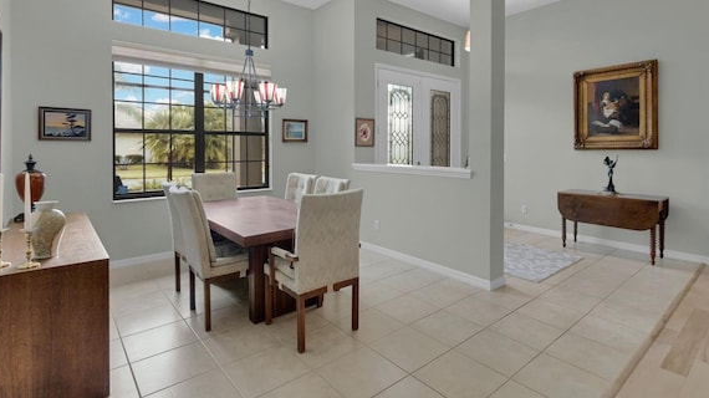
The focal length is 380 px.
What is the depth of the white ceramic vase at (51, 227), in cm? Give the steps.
Endpoints: (51, 200), (45, 260)
Physical span ≈ 30.4 cm
Apparent span = sqrt((51 - 45)^2 + (260 - 200)^2) = 60 px
Distance from the camera = focal length * physical span / apparent span = 380 * 30.4 / 60 = 192.5 cm
